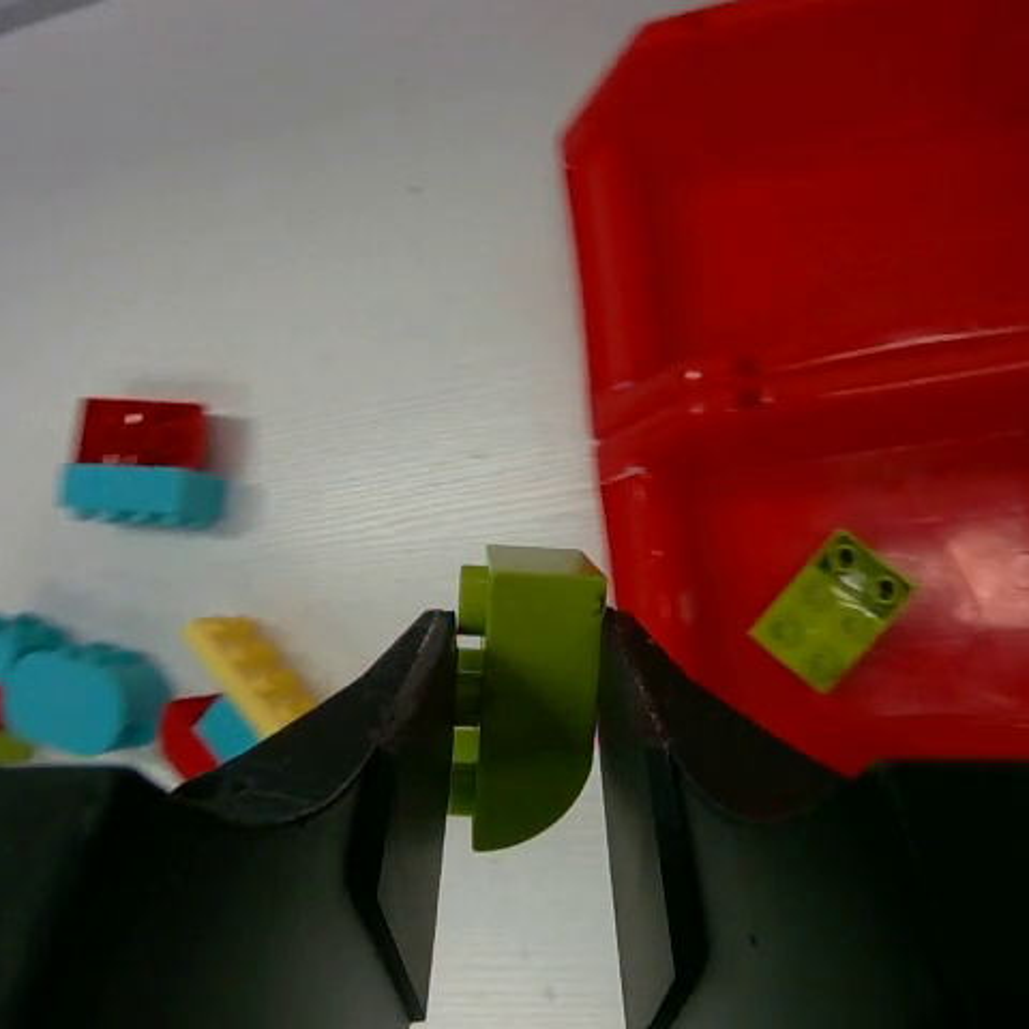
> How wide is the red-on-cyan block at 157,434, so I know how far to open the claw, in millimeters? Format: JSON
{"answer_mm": 28}
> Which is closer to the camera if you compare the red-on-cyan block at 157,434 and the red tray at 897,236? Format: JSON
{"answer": "red tray"}
